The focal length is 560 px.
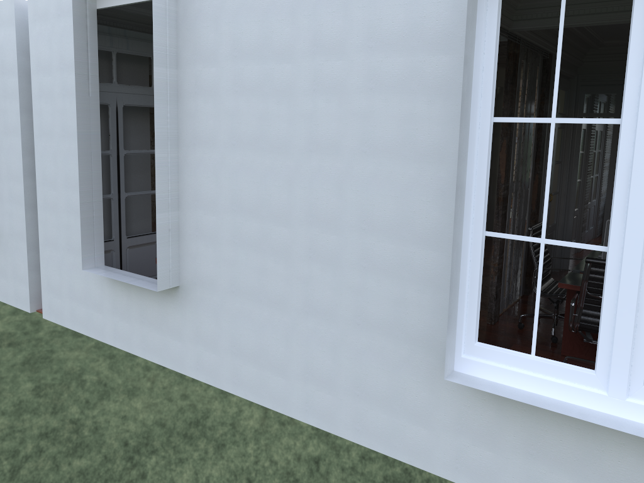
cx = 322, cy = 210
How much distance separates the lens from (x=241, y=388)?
3.94 meters

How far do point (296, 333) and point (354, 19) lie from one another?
1950 millimetres

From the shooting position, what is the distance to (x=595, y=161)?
9.62 meters

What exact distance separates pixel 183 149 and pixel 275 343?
5.03 feet

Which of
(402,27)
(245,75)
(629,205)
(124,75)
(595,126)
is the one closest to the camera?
(629,205)

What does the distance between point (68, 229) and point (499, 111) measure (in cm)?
733

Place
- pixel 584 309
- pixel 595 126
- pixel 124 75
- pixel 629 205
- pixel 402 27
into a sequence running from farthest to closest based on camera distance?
pixel 595 126 > pixel 124 75 > pixel 584 309 > pixel 402 27 > pixel 629 205

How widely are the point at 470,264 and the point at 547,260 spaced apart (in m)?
3.13

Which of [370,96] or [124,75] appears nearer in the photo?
[370,96]

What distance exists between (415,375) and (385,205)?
0.97 meters

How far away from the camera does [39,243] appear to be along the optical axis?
209 inches

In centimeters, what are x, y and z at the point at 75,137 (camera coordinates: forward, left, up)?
(479, 212, 63)

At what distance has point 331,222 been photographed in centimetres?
335

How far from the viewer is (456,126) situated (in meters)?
2.84

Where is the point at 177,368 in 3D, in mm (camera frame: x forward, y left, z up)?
(4327, 1122, -1232)

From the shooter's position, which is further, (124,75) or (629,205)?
(124,75)

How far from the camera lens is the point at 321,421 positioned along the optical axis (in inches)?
140

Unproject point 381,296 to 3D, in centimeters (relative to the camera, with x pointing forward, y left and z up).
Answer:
(320, -34, -50)

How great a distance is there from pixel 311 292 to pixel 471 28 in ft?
5.93

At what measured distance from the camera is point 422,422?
3.13 metres

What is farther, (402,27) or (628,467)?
(402,27)

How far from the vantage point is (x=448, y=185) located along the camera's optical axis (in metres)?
2.90

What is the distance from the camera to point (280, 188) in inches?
140
